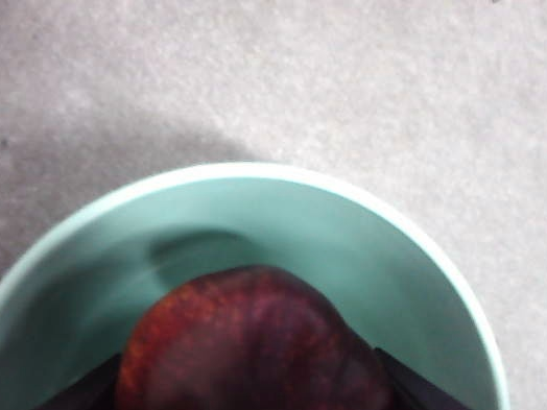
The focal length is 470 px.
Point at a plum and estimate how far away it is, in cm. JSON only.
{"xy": [251, 395], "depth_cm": 8.5}
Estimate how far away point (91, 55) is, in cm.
15.1
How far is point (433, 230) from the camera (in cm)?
17.0
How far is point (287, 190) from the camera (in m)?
0.103
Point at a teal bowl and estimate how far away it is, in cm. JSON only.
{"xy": [63, 310], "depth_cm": 11.5}
